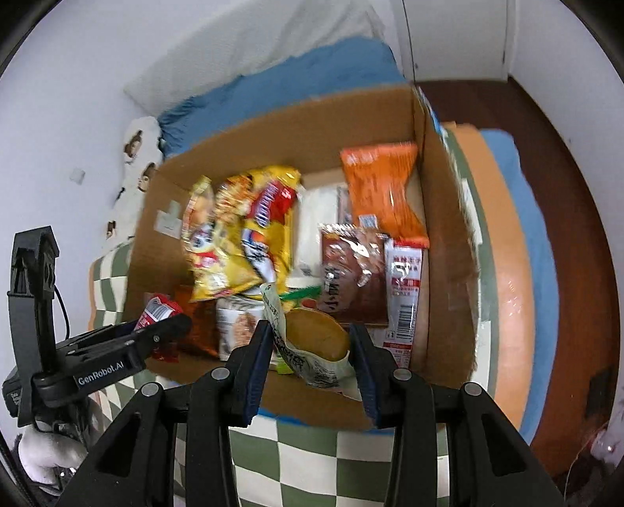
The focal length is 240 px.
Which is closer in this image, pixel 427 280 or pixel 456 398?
pixel 456 398

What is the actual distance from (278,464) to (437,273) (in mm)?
287

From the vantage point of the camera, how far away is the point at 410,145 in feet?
0.679

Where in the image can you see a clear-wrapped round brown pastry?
[316,337]

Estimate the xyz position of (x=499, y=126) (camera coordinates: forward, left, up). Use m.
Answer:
(0.993, -1.128, 0.788)

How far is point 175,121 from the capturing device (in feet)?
3.899

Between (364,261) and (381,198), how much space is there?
0.193ft

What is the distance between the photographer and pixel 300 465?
205mm

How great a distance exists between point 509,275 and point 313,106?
0.787ft

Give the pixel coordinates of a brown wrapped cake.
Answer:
(352,274)

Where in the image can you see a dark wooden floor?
[568,195]

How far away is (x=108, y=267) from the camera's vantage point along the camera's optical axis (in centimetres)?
38.8

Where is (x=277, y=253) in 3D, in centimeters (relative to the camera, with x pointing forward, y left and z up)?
(25.3, 3.6, 0.0)

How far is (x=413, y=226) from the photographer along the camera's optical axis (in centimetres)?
20.2

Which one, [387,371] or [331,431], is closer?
[387,371]

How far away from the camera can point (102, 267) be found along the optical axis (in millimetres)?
403

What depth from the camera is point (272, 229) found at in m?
0.252

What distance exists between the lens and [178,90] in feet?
3.649

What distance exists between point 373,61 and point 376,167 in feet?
3.239

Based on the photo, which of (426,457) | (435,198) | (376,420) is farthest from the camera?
(435,198)
